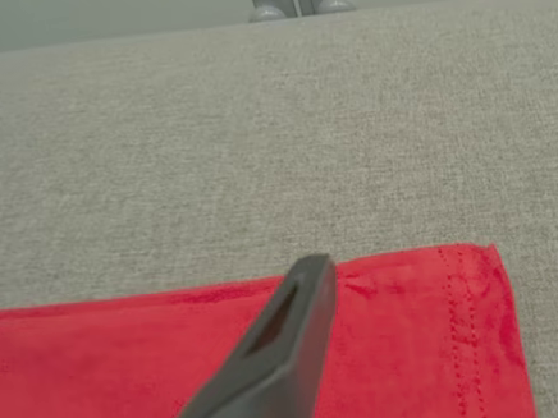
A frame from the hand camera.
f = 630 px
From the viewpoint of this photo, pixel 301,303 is 96 mm away.
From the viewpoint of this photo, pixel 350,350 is 163 mm away.
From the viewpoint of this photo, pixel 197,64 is 314 mm away.
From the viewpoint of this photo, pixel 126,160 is 255 mm away.
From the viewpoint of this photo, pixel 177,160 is 248 mm away.
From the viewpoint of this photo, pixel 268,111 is 261 mm away.
